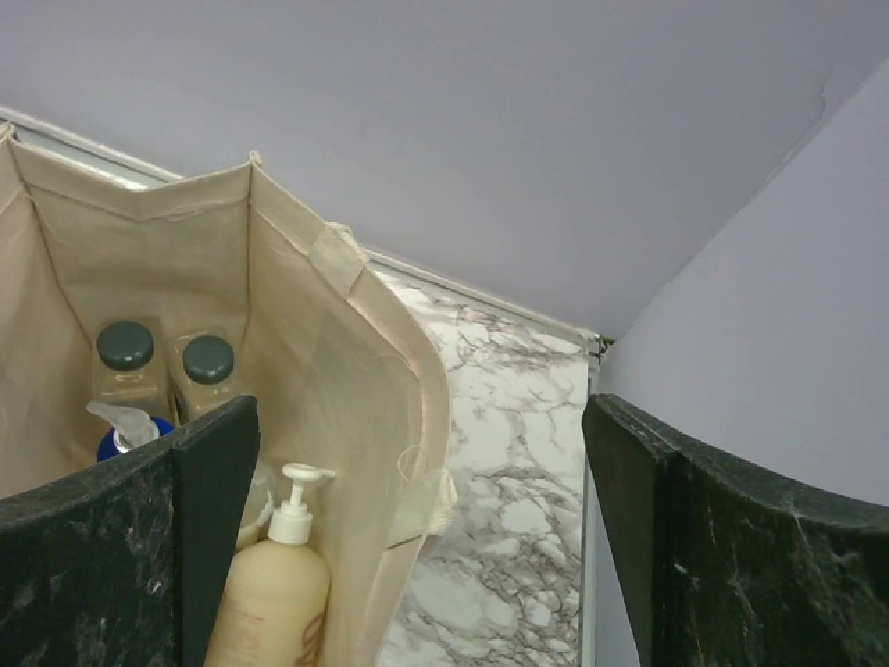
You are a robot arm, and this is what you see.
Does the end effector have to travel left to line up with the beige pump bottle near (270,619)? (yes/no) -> yes
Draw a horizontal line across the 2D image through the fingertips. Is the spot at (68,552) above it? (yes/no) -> no
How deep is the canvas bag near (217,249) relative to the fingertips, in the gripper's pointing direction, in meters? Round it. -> 0.22
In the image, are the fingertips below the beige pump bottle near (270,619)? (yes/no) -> no
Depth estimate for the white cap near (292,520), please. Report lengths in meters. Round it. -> 0.41
